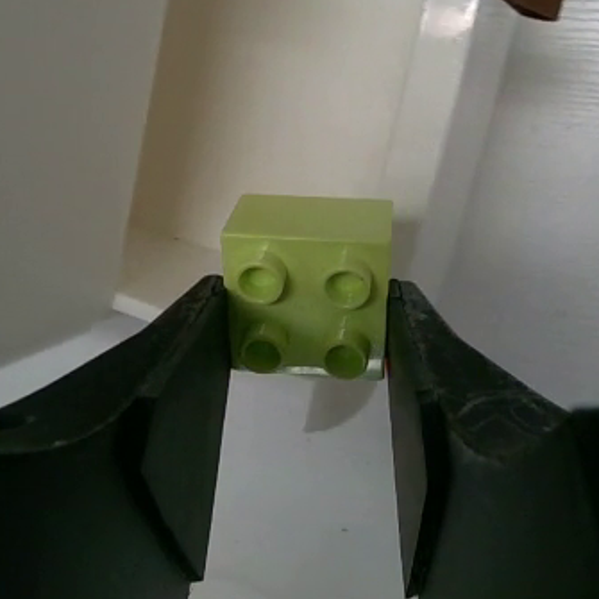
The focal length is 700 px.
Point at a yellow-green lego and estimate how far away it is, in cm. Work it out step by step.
Location: (306, 261)
Edge pixels: (301, 373), (308, 197)
Size in the image = √((308 − 301)² + (373 − 197)²) = 176 px
Actual size ≈ 3.7 cm
Depth = focal length × actual size ÷ size in the image = 700 × 3.7 ÷ 176 = 14.7 cm
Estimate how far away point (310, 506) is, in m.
0.37
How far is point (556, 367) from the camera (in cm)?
31.7
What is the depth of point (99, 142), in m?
0.18
